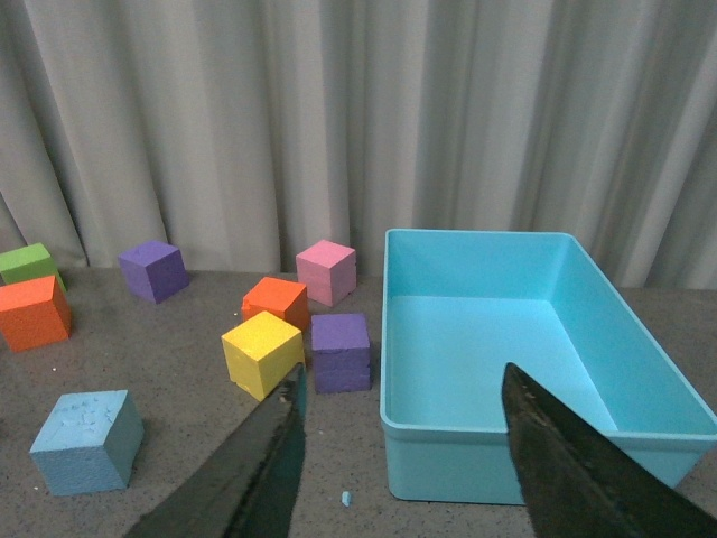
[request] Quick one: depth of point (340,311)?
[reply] Roughly 24.1 in.
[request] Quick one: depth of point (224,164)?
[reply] Roughly 24.4 in.
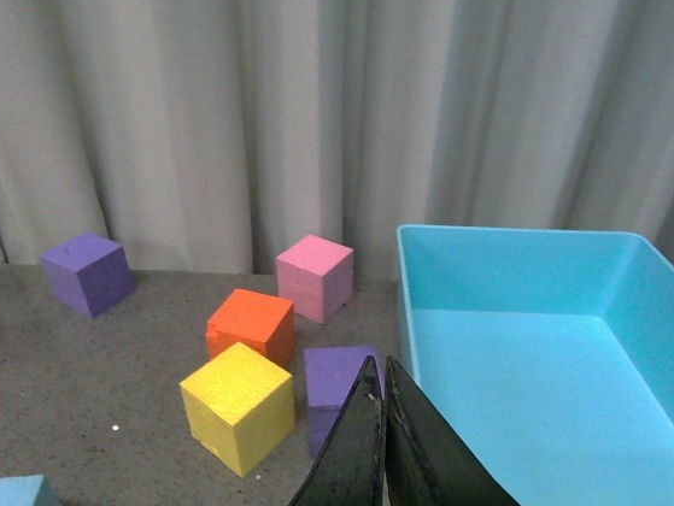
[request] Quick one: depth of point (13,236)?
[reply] Roughly 23.0 in.
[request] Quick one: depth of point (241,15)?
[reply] Roughly 19.2 in.
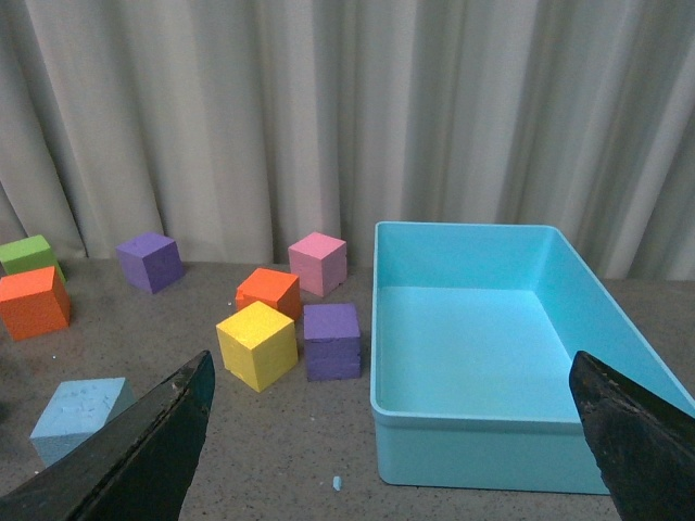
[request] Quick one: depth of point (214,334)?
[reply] Roughly 21.4 in.
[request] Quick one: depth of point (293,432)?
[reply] Roughly 16.4 in.
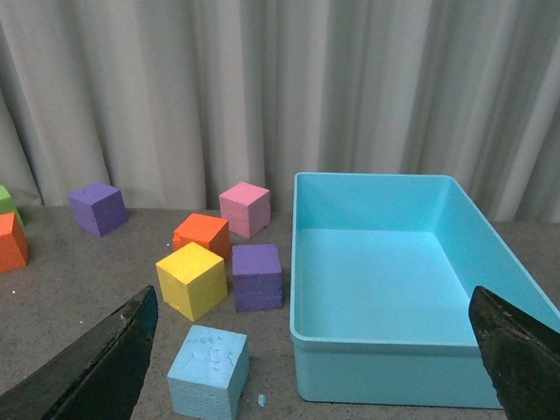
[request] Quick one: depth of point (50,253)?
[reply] Roughly 22.9 in.
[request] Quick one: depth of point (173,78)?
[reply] Roughly 23.4 in.
